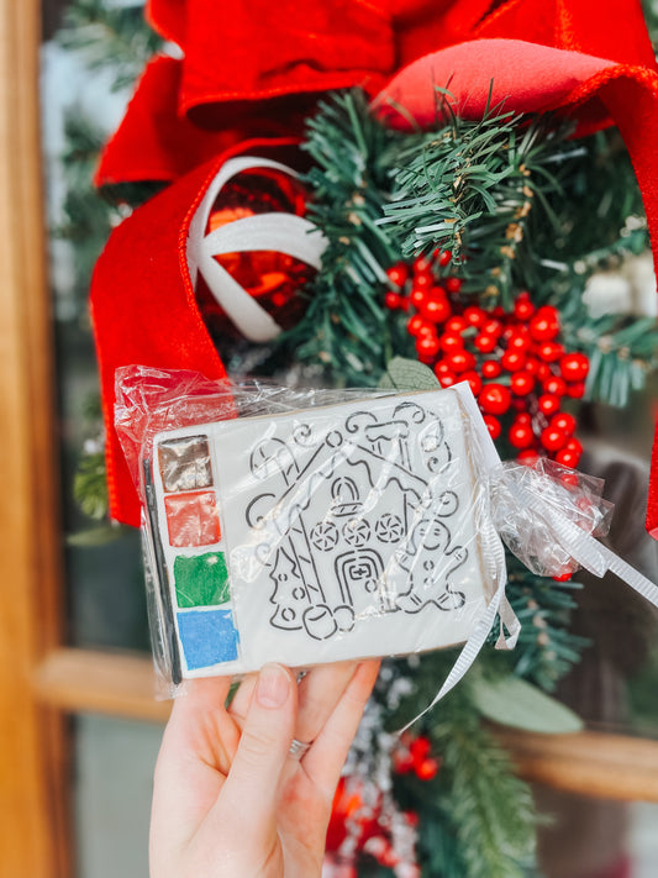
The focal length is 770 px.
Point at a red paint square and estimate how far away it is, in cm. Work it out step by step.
Location: (193, 519)
Edges: (174, 494), (211, 545)
Apparent size = √((211 − 174)² + (545 − 494)²) = 63 px
True size ≈ 2.4 cm
Distance from the camera = focal length × true size / apparent size = 770 × 2.4 / 63 = 29.3 cm
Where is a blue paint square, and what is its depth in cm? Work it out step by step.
Location: (208, 637)
Edges: (177, 615), (236, 657)
Apparent size = √((236 − 177)² + (657 − 615)²) = 72 px
True size ≈ 2.7 cm
Distance from the camera = focal length × true size / apparent size = 770 × 2.7 / 72 = 28.9 cm
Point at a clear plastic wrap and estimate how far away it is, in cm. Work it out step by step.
Location: (308, 519)
Edges: (141, 497), (500, 545)
Apparent size = √((500 − 141)² + (545 − 497)²) = 362 px
True size ≈ 13.8 cm
Distance from the camera = focal length × true size / apparent size = 770 × 13.8 / 362 = 29.4 cm
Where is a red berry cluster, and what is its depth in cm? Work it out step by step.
Location: (496, 357)
Edges: (398, 263), (580, 446)
Apparent size = √((580 − 398)² + (446 − 263)²) = 258 px
True size ≈ 10.5 cm
Distance from the camera = focal length × true size / apparent size = 770 × 10.5 / 258 = 31.3 cm
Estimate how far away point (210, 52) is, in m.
0.32
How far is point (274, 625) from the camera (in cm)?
29.3
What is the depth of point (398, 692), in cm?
39.0
